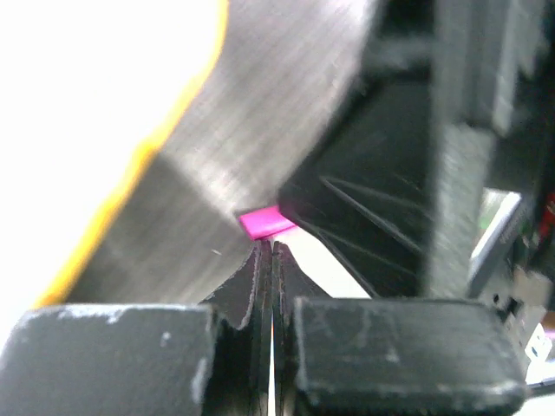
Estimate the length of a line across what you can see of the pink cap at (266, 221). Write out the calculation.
Real span ≈ 1.3 cm
Endpoints: (262, 208), (272, 237)
Apparent span = √((272 − 262)² + (237 − 208)²) = 31 px
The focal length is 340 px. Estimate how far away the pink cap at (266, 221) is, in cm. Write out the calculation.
Distance = focal length × real span / apparent span = 340 × 1.3 / 31 = 14.3 cm
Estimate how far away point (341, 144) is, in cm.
10.6
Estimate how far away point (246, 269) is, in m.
0.11
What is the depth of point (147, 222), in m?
0.13
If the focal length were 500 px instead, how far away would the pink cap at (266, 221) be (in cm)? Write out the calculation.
Distance = focal length × real span / apparent span = 500 × 1.3 / 31 = 21.0 cm
